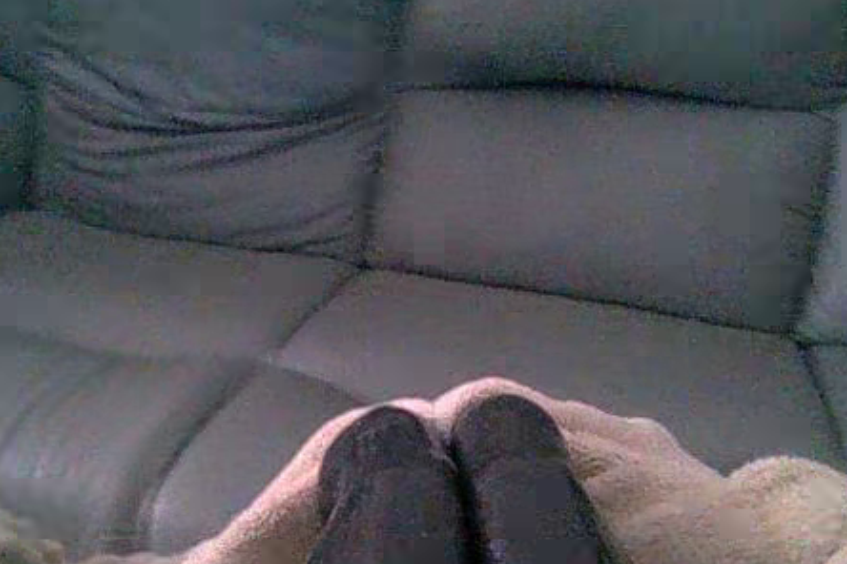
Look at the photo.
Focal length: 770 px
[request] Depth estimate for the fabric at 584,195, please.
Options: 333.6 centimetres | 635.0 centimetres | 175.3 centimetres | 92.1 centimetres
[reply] 92.1 centimetres
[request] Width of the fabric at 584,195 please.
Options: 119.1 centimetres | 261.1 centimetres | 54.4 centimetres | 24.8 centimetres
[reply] 24.8 centimetres
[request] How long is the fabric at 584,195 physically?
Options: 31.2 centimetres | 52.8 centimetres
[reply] 52.8 centimetres
